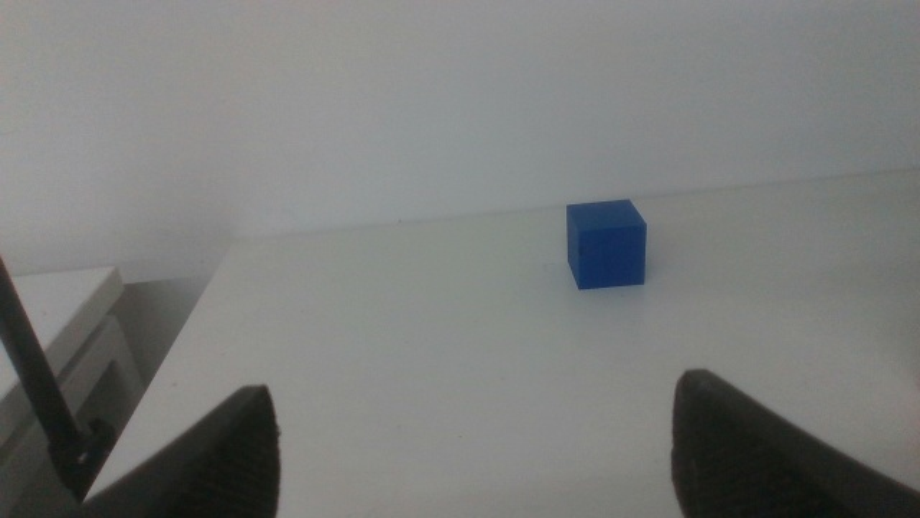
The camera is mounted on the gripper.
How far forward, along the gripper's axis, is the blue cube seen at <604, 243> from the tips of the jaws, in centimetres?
34.7

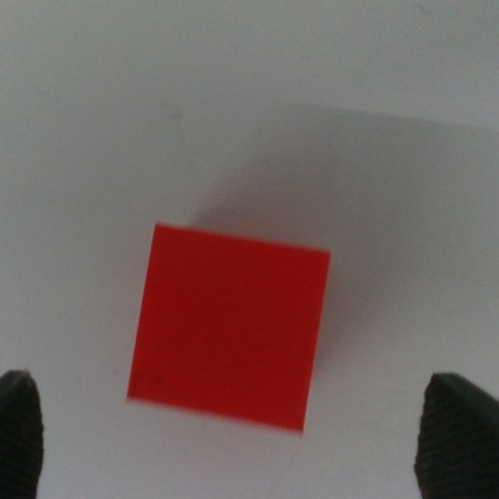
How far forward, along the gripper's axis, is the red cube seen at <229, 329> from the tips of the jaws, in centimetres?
5.1

